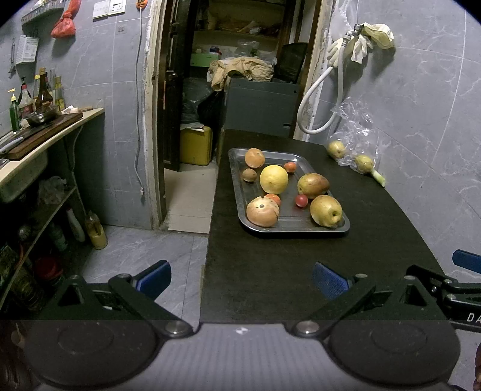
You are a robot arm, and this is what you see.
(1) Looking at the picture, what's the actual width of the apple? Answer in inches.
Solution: 2.0 in
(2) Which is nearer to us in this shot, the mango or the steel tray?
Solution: the steel tray
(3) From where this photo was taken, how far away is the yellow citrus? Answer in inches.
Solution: 15.9 in
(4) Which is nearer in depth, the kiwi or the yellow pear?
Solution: the yellow pear
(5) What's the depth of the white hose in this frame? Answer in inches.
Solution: 26.9 in
